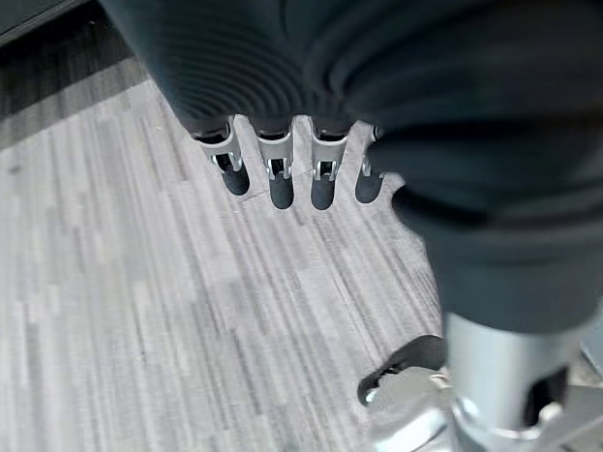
1. Depth of the spot at pixel column 394, row 198 from the viewer?
About 2.7 inches.
2. Estimate the camera's range to the spot at pixel column 0, row 411.
About 24.2 inches.
3. How far off is the spot at pixel column 93, row 39 from whoever took this picture?
About 37.8 inches.
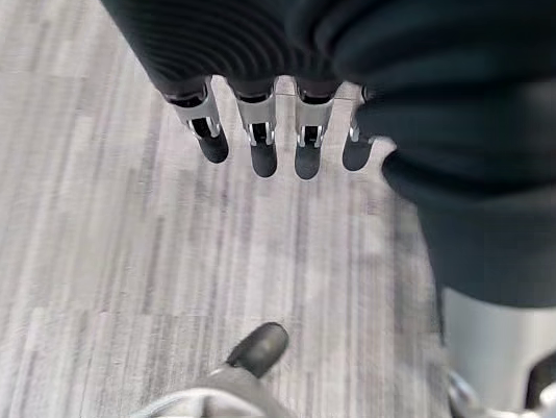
4. Depth of the spot at pixel column 15, row 149 from the viewer?
About 24.2 inches.
5. Estimate the camera's range to the spot at pixel column 418, row 312.
About 21.2 inches.
6. How far off is the spot at pixel column 137, row 264 from whoever took this picture?
About 22.2 inches.
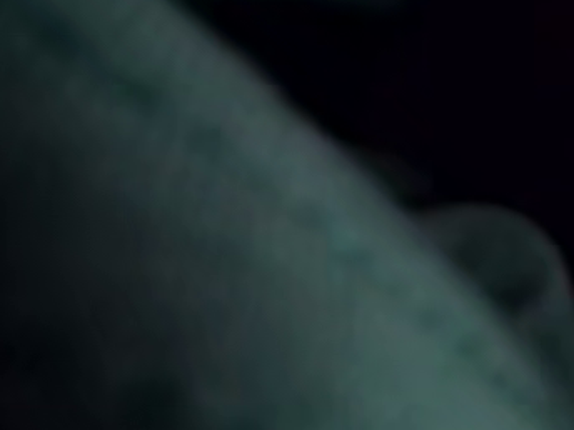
7. Depth of the spot at pixel column 64, row 20 from the viewer?
About 2.5 inches.
8. Estimate the camera's range to the spot at pixel column 120, row 269.
About 1.9 inches.
9. How far off is the spot at pixel column 236, row 380 from whoever took this picture?
About 1.7 inches.
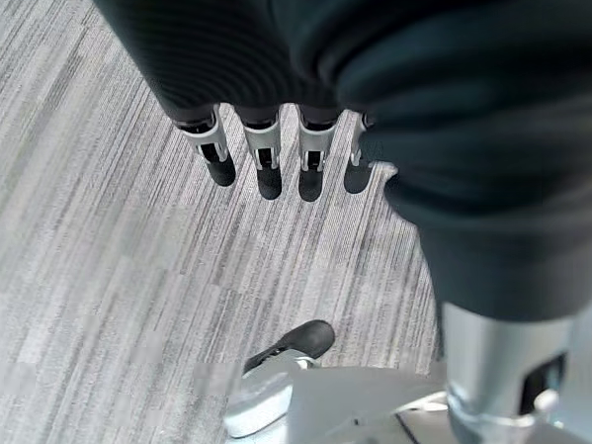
10. Depth of the spot at pixel column 35, row 107 from the viewer?
About 24.8 inches.
11. Estimate the camera's range to the spot at pixel column 112, row 304.
About 21.5 inches.
12. How far off is the spot at pixel column 523, row 318 from whoever took this picture?
About 2.3 inches.
